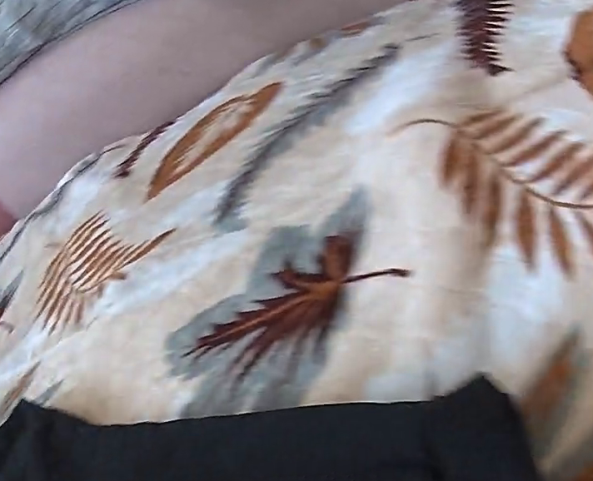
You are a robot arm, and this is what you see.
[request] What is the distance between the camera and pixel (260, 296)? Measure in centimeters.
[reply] around 30.0 cm
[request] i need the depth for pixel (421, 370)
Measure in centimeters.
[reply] around 20.7 cm
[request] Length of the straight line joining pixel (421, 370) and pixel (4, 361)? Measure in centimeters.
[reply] around 37.7 cm
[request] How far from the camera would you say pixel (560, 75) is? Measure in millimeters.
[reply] around 325 mm
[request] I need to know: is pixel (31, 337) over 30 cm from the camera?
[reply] yes
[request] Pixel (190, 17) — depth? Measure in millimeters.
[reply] around 580 mm
